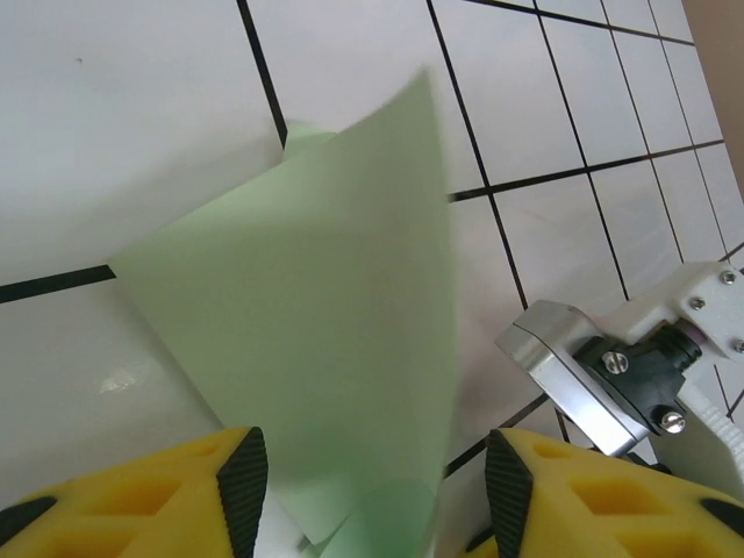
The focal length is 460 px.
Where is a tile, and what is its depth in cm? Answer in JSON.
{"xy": [587, 63], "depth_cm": 30.5}
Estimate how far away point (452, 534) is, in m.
0.169
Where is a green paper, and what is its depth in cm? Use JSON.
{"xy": [298, 295], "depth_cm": 13.7}
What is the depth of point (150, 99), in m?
0.132
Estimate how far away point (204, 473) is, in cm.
7.0
